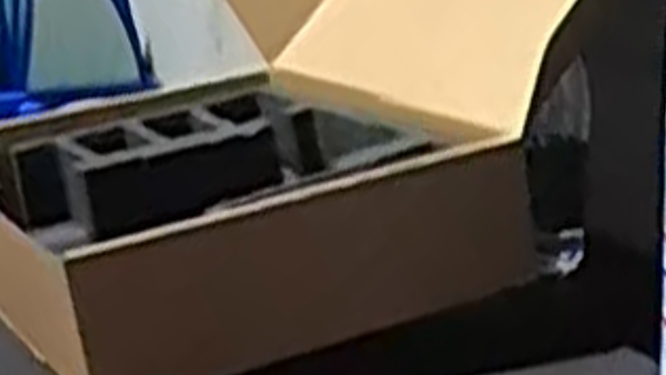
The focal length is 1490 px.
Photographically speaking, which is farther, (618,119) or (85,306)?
(618,119)

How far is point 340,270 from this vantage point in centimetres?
79.4

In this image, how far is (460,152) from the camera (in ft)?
2.546

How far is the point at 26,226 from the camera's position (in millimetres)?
988

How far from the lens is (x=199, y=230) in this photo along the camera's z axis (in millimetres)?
722

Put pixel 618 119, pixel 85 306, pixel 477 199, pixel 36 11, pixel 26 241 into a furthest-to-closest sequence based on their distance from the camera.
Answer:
pixel 36 11
pixel 26 241
pixel 618 119
pixel 477 199
pixel 85 306

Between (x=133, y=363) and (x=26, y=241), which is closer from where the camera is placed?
(x=133, y=363)

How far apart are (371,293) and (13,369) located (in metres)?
0.195

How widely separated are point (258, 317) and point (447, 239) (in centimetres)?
11.4

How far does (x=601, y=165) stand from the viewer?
900 mm

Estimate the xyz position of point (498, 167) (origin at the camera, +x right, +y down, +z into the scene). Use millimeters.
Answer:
(88, -11, 792)

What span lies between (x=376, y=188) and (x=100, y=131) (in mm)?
321

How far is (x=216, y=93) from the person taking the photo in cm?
105.1

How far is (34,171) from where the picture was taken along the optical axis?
3.167 ft

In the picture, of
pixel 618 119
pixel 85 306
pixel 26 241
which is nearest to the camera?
pixel 85 306

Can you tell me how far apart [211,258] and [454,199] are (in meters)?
0.140

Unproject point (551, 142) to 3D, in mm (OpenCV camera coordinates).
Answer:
(132, -27, 903)

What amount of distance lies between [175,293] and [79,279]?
5.9cm

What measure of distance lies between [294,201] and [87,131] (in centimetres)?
32.1

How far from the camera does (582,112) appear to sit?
35.91 inches

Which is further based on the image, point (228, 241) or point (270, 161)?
point (270, 161)

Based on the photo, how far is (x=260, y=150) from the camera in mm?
1017

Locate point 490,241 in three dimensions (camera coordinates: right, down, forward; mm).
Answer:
(87, 30, 822)
